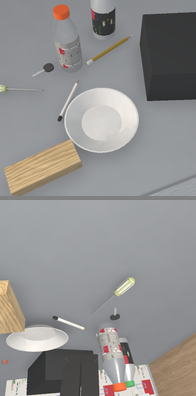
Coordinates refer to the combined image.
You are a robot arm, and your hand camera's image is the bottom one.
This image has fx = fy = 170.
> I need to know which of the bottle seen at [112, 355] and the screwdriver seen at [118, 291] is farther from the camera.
the bottle
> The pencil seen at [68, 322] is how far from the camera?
0.404 m
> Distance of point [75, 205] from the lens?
0.198 m
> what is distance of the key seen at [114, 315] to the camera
0.419 m
